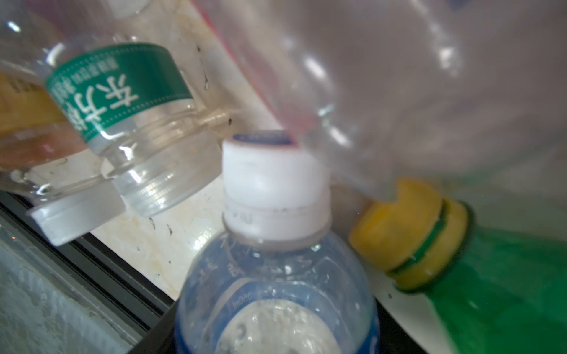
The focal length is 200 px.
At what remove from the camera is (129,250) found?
0.147 m

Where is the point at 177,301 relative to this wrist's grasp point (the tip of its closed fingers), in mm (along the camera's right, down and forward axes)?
(-34, -5, -23)

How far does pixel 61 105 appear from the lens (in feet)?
0.198

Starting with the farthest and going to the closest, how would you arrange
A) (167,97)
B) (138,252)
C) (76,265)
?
(76,265) → (138,252) → (167,97)

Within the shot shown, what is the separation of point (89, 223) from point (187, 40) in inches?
3.52

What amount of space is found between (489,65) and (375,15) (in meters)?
0.037

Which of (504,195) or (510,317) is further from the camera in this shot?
(504,195)

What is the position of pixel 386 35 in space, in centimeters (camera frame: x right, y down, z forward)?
(3.7, -4.1, 6.6)

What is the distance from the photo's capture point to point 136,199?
0.225 feet

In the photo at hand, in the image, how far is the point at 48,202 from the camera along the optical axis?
0.276ft

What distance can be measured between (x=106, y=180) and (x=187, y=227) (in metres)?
0.047

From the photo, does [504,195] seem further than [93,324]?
No

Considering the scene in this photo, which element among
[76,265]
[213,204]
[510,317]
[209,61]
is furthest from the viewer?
[76,265]

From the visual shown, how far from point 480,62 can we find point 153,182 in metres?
0.110

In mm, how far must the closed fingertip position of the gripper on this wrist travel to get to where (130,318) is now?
163

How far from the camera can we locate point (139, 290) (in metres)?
0.154

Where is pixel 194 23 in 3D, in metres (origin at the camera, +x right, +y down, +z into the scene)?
(-0.034, -0.058, 0.085)

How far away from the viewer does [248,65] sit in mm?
83

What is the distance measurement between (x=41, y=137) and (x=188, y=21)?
0.073 m

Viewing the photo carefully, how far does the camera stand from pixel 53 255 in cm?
18.3

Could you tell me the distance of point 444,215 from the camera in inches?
2.12

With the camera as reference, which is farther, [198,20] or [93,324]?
[93,324]

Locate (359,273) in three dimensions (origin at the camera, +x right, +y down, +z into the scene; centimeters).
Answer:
(2.8, 3.3, 6.7)

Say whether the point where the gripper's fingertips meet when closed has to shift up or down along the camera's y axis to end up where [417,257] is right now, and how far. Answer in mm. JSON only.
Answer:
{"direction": "up", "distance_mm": 28}

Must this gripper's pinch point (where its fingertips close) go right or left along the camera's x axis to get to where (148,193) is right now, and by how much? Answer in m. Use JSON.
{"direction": "left", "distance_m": 0.042}

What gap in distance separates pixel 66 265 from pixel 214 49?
0.232 metres

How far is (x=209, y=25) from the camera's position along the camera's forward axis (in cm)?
8.3
